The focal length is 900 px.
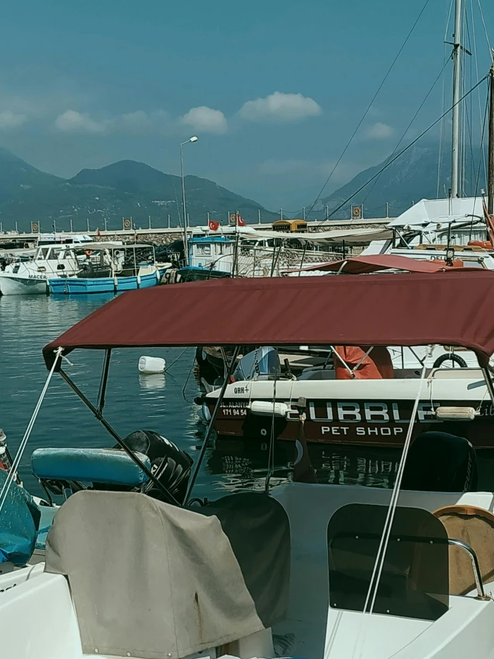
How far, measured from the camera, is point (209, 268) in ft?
178

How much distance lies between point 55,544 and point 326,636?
1752mm

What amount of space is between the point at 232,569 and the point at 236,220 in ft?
131

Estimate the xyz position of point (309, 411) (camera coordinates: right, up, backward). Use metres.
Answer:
(1.11, -1.48, -16.11)

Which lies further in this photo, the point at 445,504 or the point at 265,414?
the point at 265,414

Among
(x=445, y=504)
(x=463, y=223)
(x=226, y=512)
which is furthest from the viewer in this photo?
(x=463, y=223)

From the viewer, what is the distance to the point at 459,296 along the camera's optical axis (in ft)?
17.8

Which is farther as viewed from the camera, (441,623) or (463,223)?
(463,223)

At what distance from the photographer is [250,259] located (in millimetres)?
46014

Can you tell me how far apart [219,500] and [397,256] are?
56.3 ft

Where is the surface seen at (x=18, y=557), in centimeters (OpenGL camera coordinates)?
(-196, -196, -754)

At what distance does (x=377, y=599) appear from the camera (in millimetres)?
5212

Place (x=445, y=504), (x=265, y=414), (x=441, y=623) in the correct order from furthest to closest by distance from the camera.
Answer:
(x=265, y=414), (x=445, y=504), (x=441, y=623)

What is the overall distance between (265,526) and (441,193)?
137ft

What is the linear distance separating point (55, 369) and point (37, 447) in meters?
11.8

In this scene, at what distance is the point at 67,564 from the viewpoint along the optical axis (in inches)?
214

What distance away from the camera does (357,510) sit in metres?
5.49

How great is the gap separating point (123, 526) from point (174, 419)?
52.2 feet

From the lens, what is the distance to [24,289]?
73221mm

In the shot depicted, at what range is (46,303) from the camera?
63641 millimetres

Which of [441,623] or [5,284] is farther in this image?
[5,284]

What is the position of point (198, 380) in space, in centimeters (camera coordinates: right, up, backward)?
(-108, -115, -1985)

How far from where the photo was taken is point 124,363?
3105 centimetres
